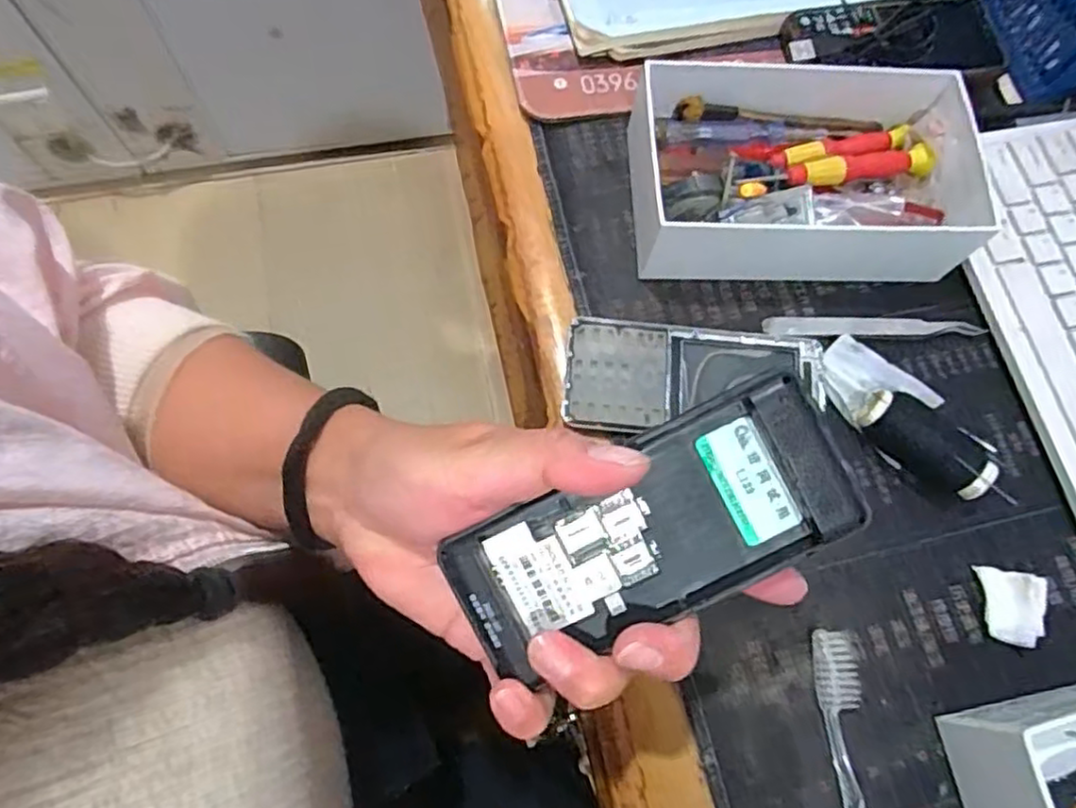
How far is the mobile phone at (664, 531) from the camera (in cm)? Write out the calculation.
Opposite edges: (469, 623), (835, 441)
Physical size parallel to the image plane: about 13.3 cm
Size in pixels = sqrt((835 - 469)^2 + (623 - 441)^2) = 409 px
Focal length: about 690 px
Depth = focal length * physical size / size in pixels = 690 * 13.3 / 409 = 22.4 cm
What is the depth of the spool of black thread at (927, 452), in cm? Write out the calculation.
Opposite edges: (860, 408), (996, 483)
Physical size parallel to the image plane: about 7.5 cm
Size in pixels = sqrt((996 - 860)^2 + (483 - 408)^2) = 155 px
Depth = focal length * physical size / size in pixels = 690 * 7.5 / 155 = 33.4 cm
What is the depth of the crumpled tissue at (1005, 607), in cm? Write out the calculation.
Opposite edges: (1010, 570), (1010, 645)
Physical size parallel to the image plane: about 3.5 cm
Size in pixels = 645 - 570 = 75 px
Depth = focal length * physical size / size in pixels = 690 * 3.5 / 75 = 32.2 cm
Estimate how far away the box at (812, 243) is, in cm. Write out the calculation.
Opposite edges: (630, 169), (988, 176)
Physical size parallel to the image plane: about 18.8 cm
Size in pixels = sqrt((988 - 630)^2 + (176 - 169)^2) = 358 px
Depth = focal length * physical size / size in pixels = 690 * 18.8 / 358 = 36.2 cm
